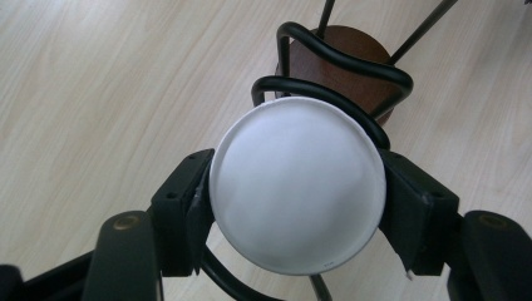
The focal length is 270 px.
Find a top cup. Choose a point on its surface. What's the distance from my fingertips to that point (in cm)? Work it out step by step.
Where the fingertips would meet: at (289, 168), depth ≈ 11.4 cm
Top cup: at (296, 184), depth ≈ 8.0 cm
Forward = object depth - fingertip depth = 8.0 - 11.4 = -3.4 cm
Right of the fingertips ≈ -0.1 cm
Down from the fingertips ≈ 0.3 cm
Distance = sqrt(forward^2 + right^2 + down^2) = sqrt((-3.4)^2 + (-0.1)^2 + 0.3^2) = 3.4 cm
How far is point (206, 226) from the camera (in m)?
0.085
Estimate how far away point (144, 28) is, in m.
0.260
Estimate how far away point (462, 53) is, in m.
0.247
